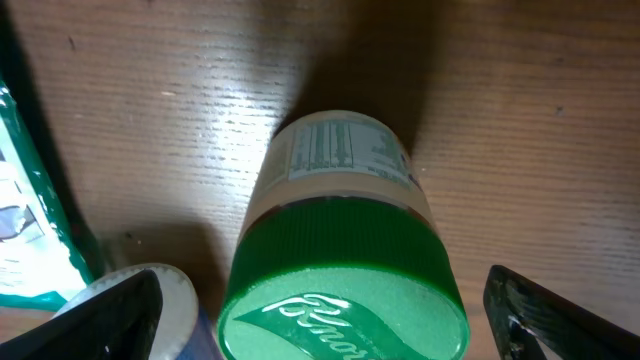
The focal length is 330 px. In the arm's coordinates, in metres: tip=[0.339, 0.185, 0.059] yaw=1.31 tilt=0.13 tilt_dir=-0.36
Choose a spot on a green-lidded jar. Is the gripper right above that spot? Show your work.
Green-lidded jar: at (343, 294)
Spot straight below the gripper: (316, 297)
Gap right in the image: about 0.006 m
Gap up in the image: about 0.019 m
Image right, in the arm's axes = (cos(yaw), sin(yaw)) = (cos(1.31), sin(1.31)) = (0.258, 0.966)
Image up, in the arm's axes = (-sin(yaw), cos(yaw)) = (-0.966, 0.258)
Move = gap right * image right + gap up * image up = 0.006 * (0.258, 0.966) + 0.019 * (-0.966, 0.258) = (-0.017, 0.011) m
Goal = tip + move = (0.339, 0.185) + (-0.017, 0.011) = (0.322, 0.196) m
Distance to move = sqrt((-0.017)^2 + 0.011^2) = 0.02025 m
Lined up (within 0.02 m)? 0.02025 >= 0.02, so no
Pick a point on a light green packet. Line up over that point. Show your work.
Light green packet: at (45, 274)
Spot straight below the gripper: (316, 297)
Gap right in the image: about -0.153 m
Gap up in the image: about -0.060 m, ignoring height (the point only appears above the landing spot because of the viewpoint)
Image right, in the arm's axes = (cos(yaw), sin(yaw)) = (cos(1.31), sin(1.31)) = (0.258, 0.966)
Image up, in the arm's axes = (-sin(yaw), cos(yaw)) = (-0.966, 0.258)
Move = gap right * image right + gap up * image up = -0.153 * (0.258, 0.966) + (-0.060) * (-0.966, 0.258) = (0.018, -0.163) m
Goal = tip + move = (0.339, 0.185) + (0.018, -0.163) = (0.357, 0.022) m
Distance to move = sqrt(0.018^2 + (-0.163)^2) = 0.164 m
Already lined up (within 0.02 m)? 0.164 >= 0.02, so no
